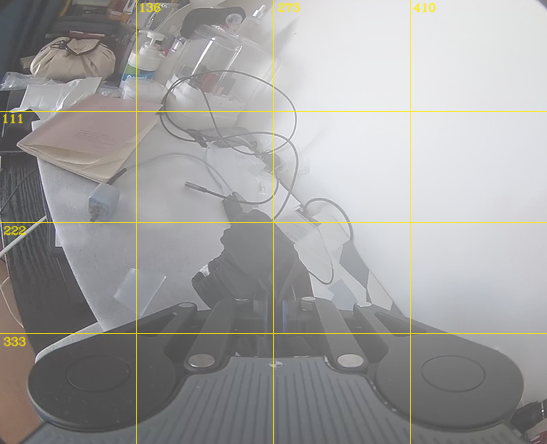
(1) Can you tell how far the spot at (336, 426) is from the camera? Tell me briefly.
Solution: Maybe 0.038 m.
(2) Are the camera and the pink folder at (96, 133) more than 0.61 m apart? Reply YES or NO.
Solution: NO.
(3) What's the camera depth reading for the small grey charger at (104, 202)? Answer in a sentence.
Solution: Its depth is about 0.233 m.
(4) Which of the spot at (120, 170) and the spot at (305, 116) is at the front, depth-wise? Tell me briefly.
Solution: the spot at (120, 170)
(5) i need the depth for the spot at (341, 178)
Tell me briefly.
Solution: Roughly 0.539 m from the viewpoint.
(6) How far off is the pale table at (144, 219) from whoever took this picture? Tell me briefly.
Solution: Around 0.291 m.
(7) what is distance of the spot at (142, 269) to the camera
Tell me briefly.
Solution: Looks like 0.251 m.
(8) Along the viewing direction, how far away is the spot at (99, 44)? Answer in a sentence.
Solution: The depth is 0.410 m.
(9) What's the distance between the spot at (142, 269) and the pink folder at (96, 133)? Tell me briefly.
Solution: Best guess: 0.214 m.
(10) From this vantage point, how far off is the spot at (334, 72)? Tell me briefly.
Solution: About 0.469 m.
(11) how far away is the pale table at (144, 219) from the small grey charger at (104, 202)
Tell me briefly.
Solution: Estimated: 0.064 m.
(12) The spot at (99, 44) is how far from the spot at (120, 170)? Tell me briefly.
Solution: ~0.477 m
